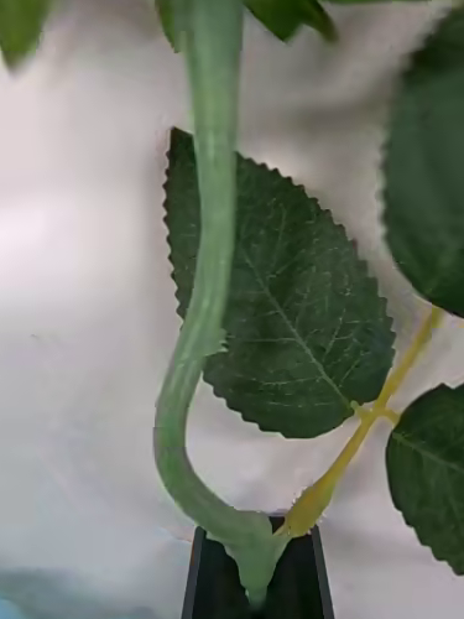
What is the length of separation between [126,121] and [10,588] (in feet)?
0.342

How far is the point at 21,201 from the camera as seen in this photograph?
90 millimetres

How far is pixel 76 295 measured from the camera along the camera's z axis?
0.093 m

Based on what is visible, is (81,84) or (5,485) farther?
(5,485)

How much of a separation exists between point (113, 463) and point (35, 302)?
0.121 feet

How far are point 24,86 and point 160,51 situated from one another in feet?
0.083

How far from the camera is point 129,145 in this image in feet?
0.285

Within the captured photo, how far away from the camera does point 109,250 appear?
9.1cm

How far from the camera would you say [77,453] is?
0.339ft

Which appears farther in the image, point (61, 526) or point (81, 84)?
point (61, 526)

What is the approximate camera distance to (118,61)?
0.084 m

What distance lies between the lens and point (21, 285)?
0.094m

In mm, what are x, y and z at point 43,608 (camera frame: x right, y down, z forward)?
(-42, 67, 113)

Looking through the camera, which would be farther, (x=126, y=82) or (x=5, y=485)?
(x=5, y=485)

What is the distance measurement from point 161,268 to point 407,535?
2.92 inches

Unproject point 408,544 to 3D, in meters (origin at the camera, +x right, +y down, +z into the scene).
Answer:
(0.037, 0.049, 0.101)

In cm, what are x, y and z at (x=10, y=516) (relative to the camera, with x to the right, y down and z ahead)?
(-4.8, 4.5, 10.8)

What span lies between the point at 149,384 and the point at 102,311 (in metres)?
0.017

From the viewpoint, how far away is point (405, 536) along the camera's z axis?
0.101 m

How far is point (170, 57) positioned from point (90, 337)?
5.3 cm

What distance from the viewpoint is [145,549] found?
4.22 inches
